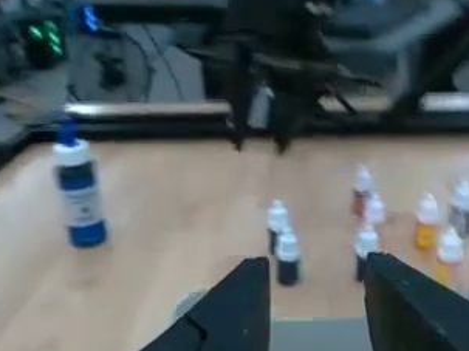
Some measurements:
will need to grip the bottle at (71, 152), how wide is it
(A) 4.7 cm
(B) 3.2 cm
B
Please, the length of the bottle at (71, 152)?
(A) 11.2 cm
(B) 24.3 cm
A
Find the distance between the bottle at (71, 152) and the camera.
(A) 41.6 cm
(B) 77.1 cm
A
